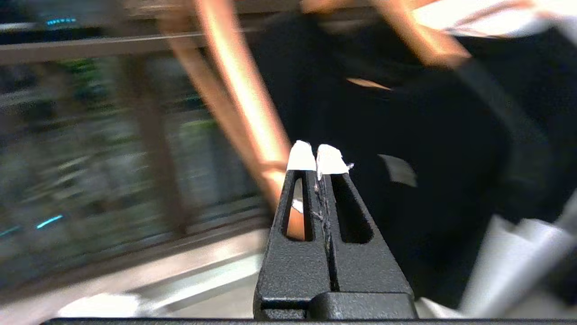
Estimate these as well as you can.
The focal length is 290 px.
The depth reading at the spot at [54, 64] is 66 centimetres.
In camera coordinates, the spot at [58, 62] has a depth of 66 centimetres.
